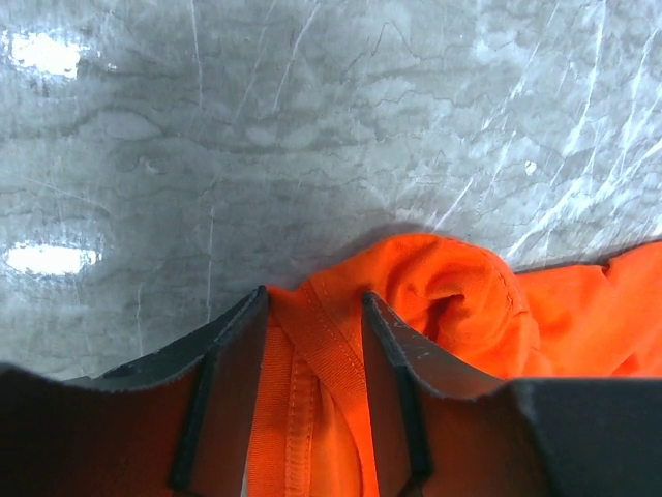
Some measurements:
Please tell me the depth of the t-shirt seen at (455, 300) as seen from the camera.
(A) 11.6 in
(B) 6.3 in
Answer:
(B) 6.3 in
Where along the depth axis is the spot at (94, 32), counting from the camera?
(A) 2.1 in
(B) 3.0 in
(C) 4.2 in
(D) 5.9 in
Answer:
(C) 4.2 in
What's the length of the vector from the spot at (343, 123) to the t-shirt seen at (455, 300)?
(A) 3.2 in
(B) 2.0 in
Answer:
(A) 3.2 in
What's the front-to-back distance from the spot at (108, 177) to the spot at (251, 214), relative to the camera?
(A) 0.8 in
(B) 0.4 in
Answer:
(A) 0.8 in
